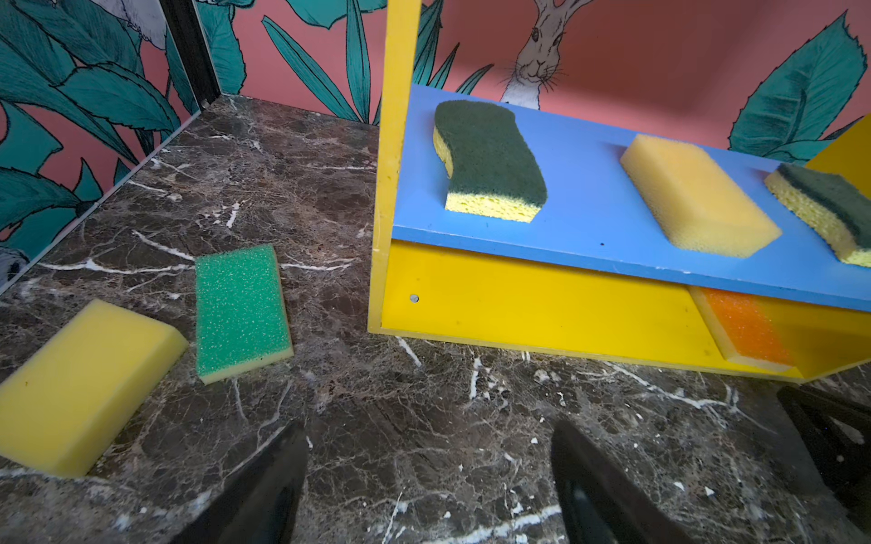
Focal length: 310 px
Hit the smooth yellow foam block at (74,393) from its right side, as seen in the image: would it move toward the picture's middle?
No
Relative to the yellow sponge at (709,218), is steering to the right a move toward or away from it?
Toward
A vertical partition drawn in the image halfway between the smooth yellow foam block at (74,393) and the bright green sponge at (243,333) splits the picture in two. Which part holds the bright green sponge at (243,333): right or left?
Right
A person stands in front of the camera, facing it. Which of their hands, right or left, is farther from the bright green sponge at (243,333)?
Left
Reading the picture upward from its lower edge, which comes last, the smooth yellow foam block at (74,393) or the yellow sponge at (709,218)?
The yellow sponge
